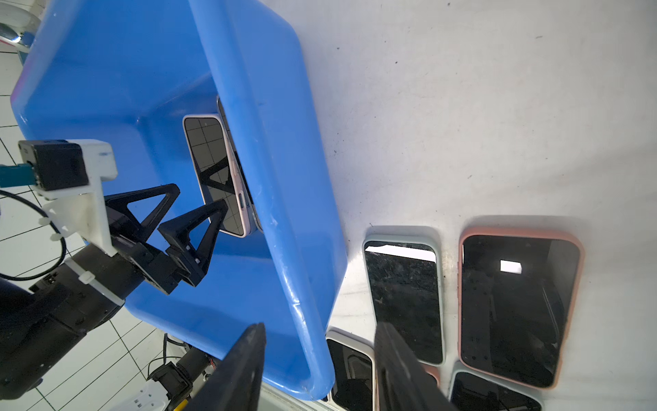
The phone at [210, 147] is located 284 mm from the end effector's fingertips.
